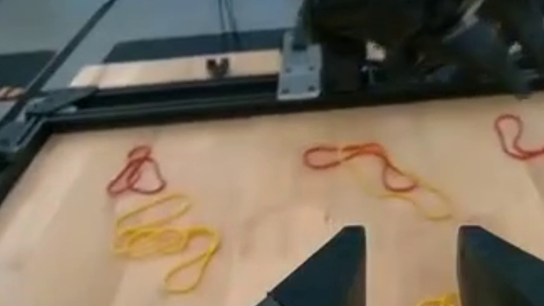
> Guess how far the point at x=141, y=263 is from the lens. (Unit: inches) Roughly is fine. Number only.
20
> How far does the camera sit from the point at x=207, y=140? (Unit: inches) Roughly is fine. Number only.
25
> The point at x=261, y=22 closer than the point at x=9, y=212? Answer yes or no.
No
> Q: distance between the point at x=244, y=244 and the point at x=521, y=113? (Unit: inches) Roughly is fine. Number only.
14
